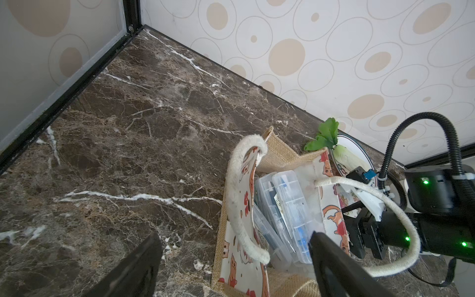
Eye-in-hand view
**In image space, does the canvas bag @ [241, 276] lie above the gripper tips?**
No.

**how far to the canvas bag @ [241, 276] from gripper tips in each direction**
About 0.008m right, 0.157m down and 0.064m forward.

